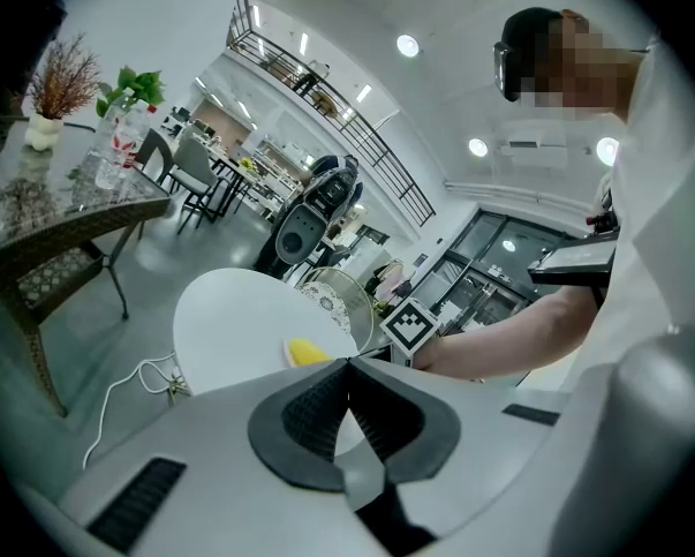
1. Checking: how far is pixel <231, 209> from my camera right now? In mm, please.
About 2682 mm from the camera.
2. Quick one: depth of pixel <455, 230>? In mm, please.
It's 4549 mm away.
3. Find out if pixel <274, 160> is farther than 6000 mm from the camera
Nope.
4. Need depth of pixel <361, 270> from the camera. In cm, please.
Close to 582.6 cm.
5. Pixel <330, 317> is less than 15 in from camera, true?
Nope.
